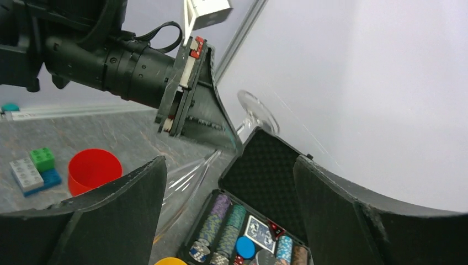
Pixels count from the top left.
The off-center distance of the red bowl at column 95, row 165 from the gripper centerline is 25.7 centimeters left.
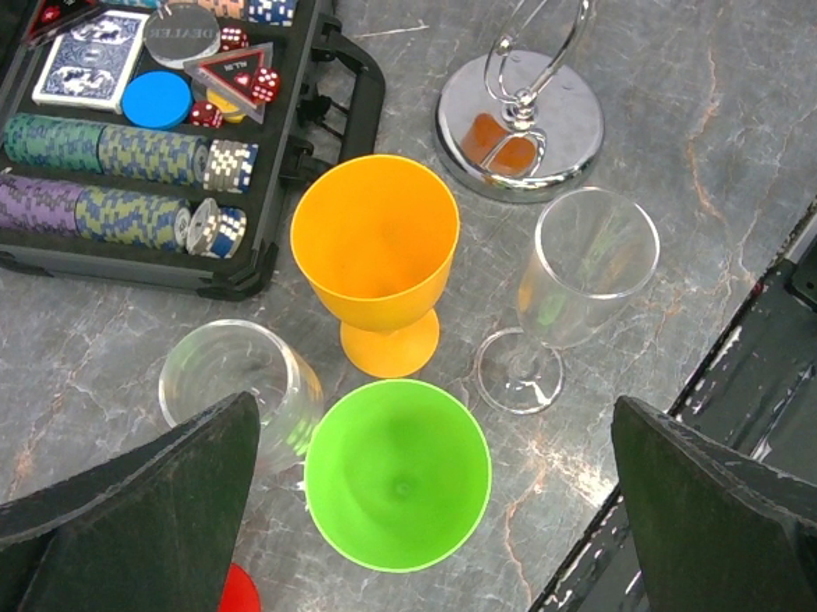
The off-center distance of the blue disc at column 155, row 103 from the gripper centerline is 21.2 centimeters left.
